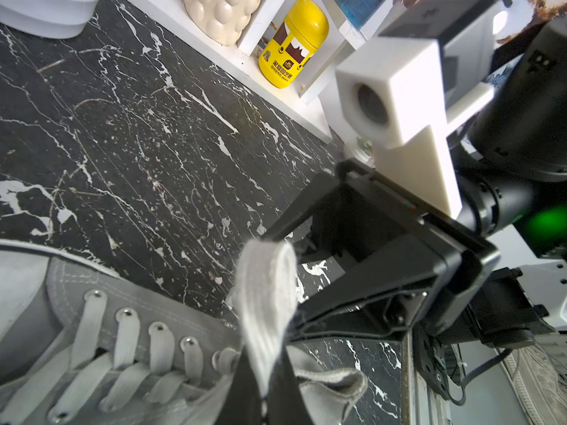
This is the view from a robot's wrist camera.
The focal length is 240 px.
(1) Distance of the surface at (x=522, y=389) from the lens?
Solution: around 22.4 inches
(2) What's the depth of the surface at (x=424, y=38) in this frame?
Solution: around 3.7 inches
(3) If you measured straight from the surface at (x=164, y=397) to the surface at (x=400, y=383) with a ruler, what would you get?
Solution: around 12.2 inches
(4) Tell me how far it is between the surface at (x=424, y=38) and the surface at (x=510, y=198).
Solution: around 5.7 inches
